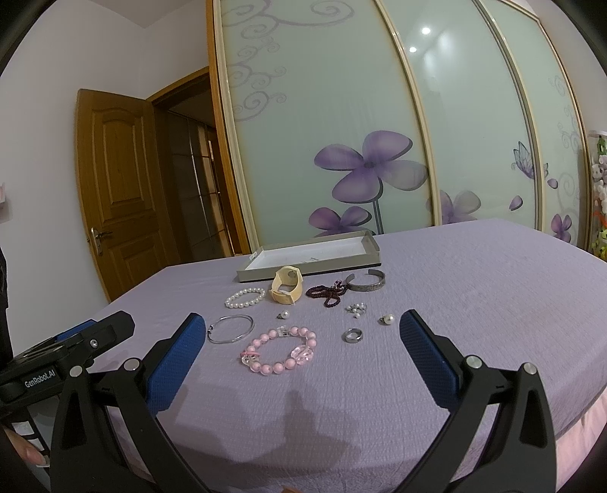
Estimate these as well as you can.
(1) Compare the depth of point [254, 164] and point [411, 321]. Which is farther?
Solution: point [254, 164]
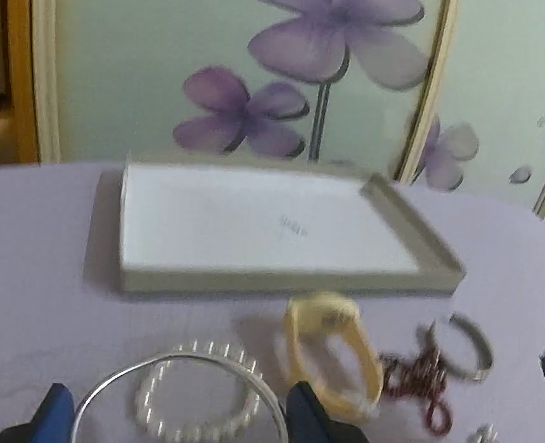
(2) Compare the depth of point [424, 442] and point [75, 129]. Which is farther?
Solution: point [75, 129]
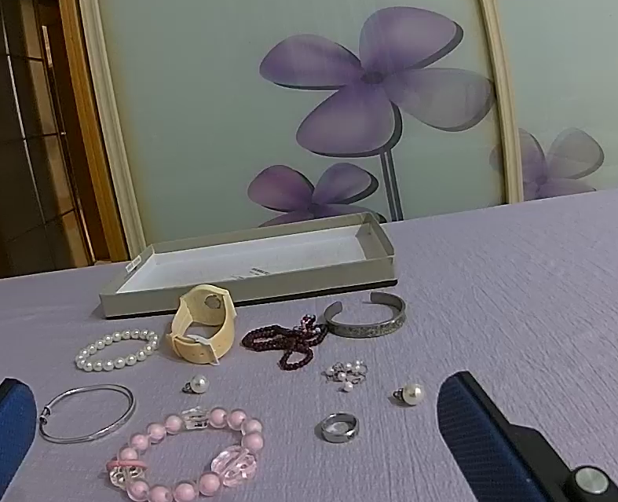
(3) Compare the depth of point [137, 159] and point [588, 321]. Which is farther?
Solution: point [137, 159]
